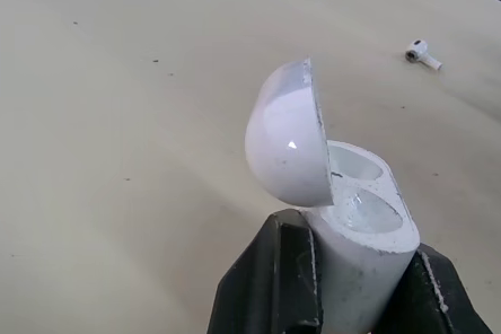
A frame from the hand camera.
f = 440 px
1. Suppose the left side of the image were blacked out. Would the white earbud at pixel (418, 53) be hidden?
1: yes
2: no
2
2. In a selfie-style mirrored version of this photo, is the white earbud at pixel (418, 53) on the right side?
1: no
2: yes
1
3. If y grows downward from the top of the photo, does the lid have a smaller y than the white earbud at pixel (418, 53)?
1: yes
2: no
2
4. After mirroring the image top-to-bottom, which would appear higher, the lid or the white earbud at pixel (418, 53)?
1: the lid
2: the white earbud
1
